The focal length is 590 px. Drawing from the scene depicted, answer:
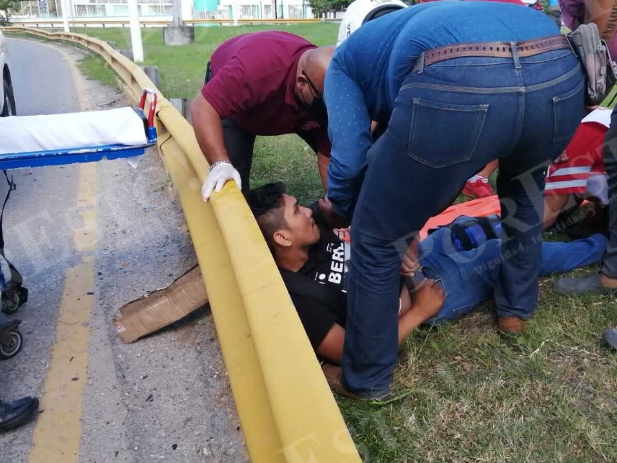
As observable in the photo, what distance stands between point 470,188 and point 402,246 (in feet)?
8.68

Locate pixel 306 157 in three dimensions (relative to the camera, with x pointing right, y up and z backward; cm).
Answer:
(-2, 74, -583)

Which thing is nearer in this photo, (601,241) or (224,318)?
(224,318)

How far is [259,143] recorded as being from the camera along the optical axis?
6467 millimetres

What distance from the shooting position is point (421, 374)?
2.53 m

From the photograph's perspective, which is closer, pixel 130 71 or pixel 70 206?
pixel 70 206

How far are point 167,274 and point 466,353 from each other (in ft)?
6.29

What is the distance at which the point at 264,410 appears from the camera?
187 centimetres

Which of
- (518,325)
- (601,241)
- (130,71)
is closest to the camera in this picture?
(518,325)

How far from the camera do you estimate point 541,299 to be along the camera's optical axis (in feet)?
10.1

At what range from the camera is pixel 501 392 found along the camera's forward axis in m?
2.38

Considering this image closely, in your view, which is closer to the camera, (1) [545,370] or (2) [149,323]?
(1) [545,370]

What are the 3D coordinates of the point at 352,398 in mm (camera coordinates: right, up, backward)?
(183, -687, -2401)

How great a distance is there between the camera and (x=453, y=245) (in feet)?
10.8

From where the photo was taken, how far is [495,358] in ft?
8.60

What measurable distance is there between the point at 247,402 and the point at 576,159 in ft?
9.11

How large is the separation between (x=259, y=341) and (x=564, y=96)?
1.31m

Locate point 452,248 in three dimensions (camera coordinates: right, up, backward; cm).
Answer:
(81, -9, -325)

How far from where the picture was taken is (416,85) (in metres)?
1.89

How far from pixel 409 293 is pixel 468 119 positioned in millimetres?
1156

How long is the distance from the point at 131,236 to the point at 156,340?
4.79 ft

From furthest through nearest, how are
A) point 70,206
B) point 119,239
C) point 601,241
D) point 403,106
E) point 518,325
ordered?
1. point 70,206
2. point 119,239
3. point 601,241
4. point 518,325
5. point 403,106

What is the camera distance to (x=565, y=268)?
335 centimetres
